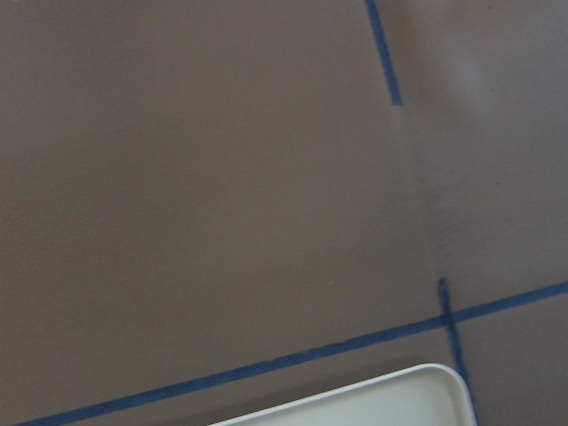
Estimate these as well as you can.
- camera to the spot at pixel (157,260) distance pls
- The distance between the lens and the spot at pixel (157,260) is 16.2 inches.
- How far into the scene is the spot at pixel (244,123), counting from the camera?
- Measured from the camera, the spot at pixel (244,123) is 17.1 inches away.
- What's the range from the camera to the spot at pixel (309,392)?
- From where the picture was taken, the spot at pixel (309,392) is about 15.9 inches away.
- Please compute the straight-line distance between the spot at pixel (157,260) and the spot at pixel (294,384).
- The straight-line distance between the spot at pixel (157,260) and the spot at pixel (294,384) is 6.4 inches.
